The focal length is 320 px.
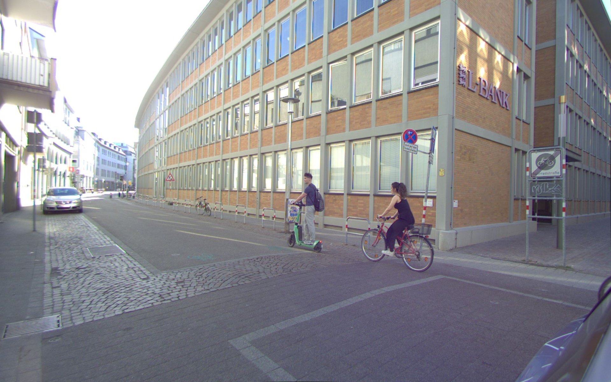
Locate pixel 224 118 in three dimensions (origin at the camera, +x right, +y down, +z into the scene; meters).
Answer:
(-5.14, -4.40, 21.05)

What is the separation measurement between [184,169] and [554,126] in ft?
88.1

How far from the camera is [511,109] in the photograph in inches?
485

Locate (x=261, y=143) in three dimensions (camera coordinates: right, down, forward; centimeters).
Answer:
(-217, -226, 1694)

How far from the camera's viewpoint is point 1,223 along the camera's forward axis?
11.8 m

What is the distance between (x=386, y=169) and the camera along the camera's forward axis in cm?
1093

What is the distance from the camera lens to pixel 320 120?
43.7 feet

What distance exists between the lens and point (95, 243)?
831 centimetres

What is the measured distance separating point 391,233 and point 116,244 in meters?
6.80

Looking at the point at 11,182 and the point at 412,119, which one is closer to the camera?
the point at 412,119

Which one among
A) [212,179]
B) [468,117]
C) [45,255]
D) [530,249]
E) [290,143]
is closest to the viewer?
[45,255]

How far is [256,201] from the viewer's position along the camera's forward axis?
56.7 ft

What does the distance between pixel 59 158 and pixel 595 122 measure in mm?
68072

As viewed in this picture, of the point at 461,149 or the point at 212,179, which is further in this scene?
the point at 212,179

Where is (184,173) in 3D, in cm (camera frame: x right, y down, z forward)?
(-1046, -116, 2813)

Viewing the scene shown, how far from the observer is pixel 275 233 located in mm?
11144

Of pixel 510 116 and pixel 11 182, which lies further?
pixel 11 182

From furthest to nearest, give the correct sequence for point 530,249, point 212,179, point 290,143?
point 212,179 > point 290,143 > point 530,249

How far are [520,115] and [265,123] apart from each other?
38.2 feet

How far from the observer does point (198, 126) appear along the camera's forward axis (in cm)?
2513

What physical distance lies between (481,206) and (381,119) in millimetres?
4352

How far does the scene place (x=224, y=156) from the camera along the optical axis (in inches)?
818

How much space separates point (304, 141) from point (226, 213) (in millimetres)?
7903
